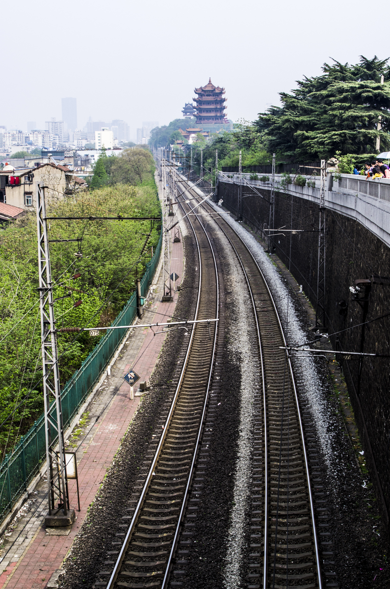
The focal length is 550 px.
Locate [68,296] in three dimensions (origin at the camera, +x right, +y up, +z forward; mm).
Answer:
(-2877, -45, 12626)

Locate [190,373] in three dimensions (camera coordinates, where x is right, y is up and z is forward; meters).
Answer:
(-0.17, -2.94, 20.61)

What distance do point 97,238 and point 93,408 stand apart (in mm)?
16853

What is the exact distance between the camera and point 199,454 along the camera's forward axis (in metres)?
15.1

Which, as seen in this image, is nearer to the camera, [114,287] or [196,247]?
[114,287]

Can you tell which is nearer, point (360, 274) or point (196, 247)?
point (360, 274)

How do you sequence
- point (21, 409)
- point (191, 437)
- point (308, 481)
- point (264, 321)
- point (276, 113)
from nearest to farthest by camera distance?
point (308, 481), point (191, 437), point (21, 409), point (264, 321), point (276, 113)

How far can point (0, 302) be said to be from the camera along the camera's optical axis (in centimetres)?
2257

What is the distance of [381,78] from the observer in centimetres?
3481

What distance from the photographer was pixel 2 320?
2110 centimetres

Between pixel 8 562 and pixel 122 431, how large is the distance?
5780 mm

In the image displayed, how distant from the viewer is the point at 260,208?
48402 mm

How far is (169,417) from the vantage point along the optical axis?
17.0 meters

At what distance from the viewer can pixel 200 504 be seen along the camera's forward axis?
42.4ft

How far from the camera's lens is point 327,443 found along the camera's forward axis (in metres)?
15.5

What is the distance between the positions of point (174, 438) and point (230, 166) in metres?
58.2

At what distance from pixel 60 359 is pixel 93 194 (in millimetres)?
27766

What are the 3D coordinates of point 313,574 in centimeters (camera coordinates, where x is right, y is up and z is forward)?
(225, -532, 1056)

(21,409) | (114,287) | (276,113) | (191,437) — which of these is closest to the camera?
(191,437)

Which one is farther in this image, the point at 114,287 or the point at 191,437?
the point at 114,287

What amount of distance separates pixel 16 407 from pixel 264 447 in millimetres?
6801

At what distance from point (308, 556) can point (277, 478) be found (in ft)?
9.18

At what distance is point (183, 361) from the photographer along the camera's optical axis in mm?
21763
